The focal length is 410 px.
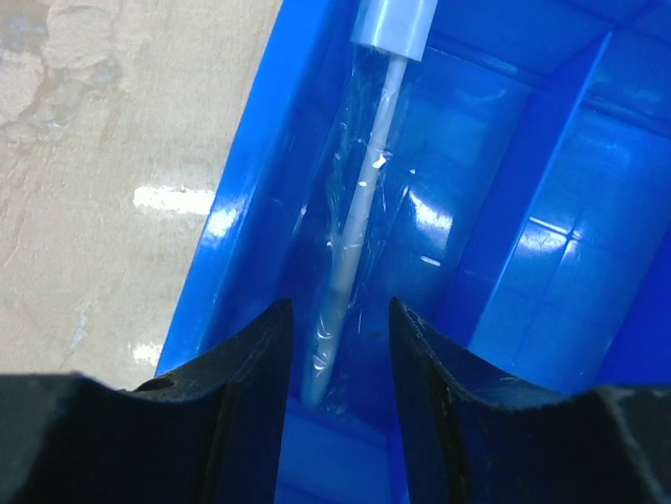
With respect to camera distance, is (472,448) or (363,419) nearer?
(472,448)

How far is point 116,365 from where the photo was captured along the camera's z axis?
214 millimetres

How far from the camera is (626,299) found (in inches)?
7.57

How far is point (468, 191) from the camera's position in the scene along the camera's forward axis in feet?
0.629

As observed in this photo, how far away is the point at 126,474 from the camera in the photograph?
0.140 feet

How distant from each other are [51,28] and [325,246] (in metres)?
0.169

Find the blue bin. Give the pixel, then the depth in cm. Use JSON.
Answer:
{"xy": [524, 263], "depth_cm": 19.4}

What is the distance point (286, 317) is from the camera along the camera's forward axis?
130 mm

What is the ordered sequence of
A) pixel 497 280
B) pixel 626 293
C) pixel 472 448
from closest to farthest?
pixel 472 448, pixel 497 280, pixel 626 293

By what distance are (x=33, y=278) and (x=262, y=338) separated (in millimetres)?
178

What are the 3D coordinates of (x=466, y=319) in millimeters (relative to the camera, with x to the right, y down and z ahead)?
(46, 23, 155)

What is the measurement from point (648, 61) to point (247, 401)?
0.526 feet

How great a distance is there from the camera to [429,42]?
0.586 feet

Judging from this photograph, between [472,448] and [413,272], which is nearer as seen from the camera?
[472,448]

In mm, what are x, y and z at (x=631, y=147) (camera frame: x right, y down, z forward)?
(130, -50, 185)

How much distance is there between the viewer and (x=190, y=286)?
4.71 inches

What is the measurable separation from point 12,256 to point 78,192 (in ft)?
0.164

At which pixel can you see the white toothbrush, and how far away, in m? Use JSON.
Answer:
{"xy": [356, 221], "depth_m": 0.152}

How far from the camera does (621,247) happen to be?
0.190 m
